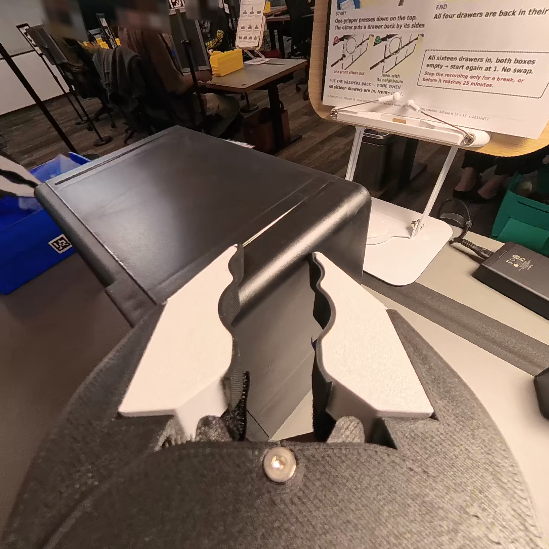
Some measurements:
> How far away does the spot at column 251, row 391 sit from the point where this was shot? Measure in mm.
Roughly 180 millimetres.
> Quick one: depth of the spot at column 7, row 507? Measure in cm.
Roughly 27.5 centimetres.
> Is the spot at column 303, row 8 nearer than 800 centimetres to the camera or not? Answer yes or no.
Yes.
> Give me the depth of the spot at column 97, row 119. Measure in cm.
Roughly 437.5 centimetres.
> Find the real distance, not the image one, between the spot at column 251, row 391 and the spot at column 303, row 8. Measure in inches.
Roughly 171.1 inches.
